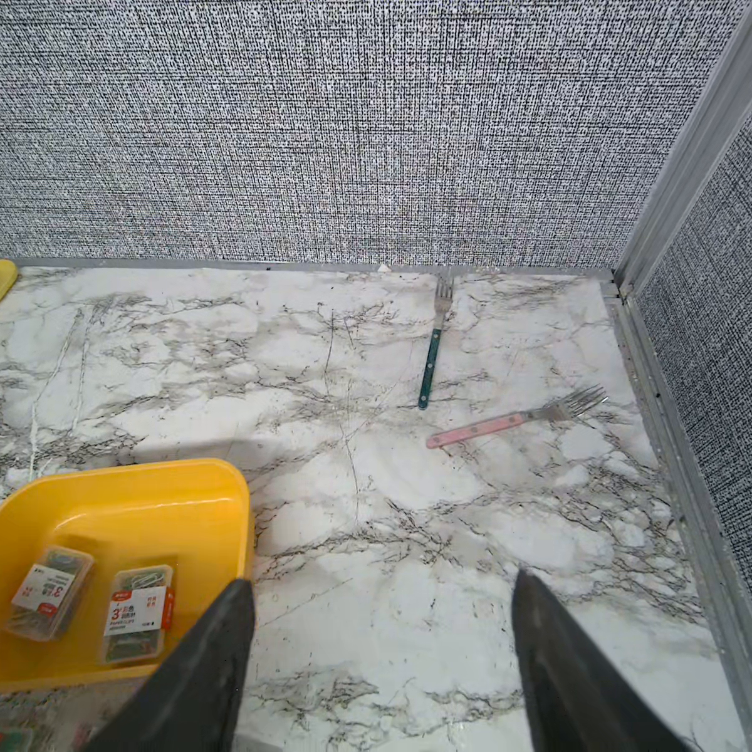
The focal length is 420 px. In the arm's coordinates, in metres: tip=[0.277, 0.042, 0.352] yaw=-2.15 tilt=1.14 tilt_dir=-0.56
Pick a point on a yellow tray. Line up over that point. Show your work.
Yellow tray: at (163, 512)
Going straight down, the gripper lands at: (393, 697)
Gap right in the image ≈ -0.247 m
Gap up in the image ≈ 0.146 m
Image right, in the arm's axes = (cos(yaw), sin(yaw)) = (cos(-2.15), sin(-2.15)) = (-0.547, -0.837)
Image up, in the arm's axes = (-sin(yaw), cos(yaw)) = (0.837, -0.547)
Move = gap right × image right + gap up × image up = -0.247 × (-0.547, -0.837) + 0.146 × (0.837, -0.547) = (0.257, 0.127) m
New position = tip + move = (0.277, 0.042) + (0.257, 0.127) = (0.534, 0.169) m
Distance to move = √(0.257² + 0.127²) = 0.287 m
Lined up before moving (within 0.02 m)? 0.287 ≥ 0.02, so no
